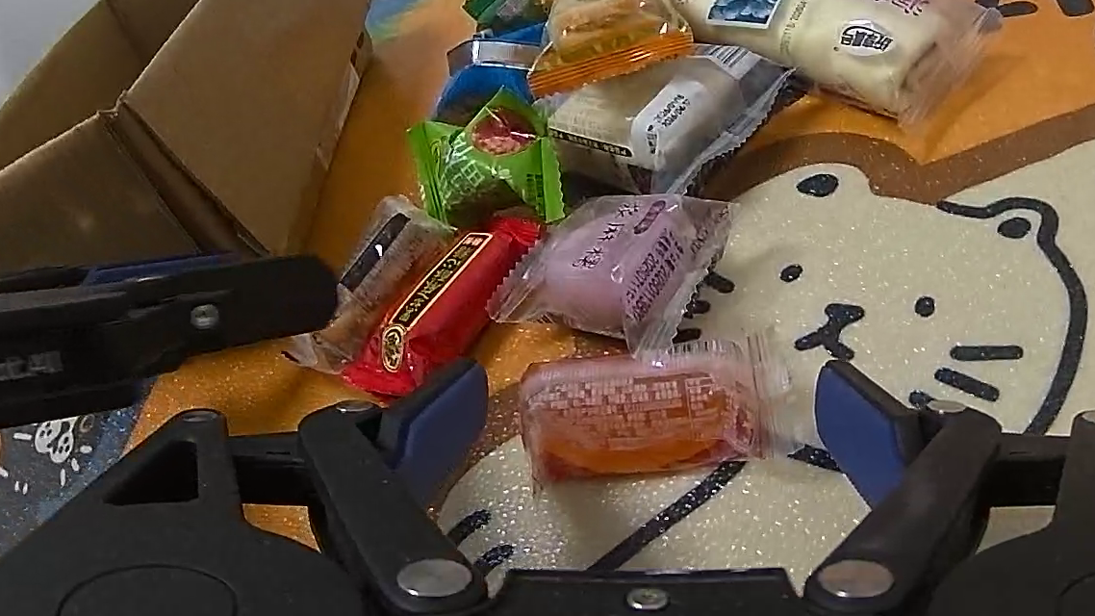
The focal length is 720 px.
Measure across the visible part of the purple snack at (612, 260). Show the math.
True size ≈ 3.8 cm
Opposite edges: (597, 334), (626, 197)
Size in the image = √((626 − 597)² + (334 − 197)²) = 140 px
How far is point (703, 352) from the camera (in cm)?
16.1
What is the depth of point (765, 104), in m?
0.224
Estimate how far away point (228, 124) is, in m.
0.215
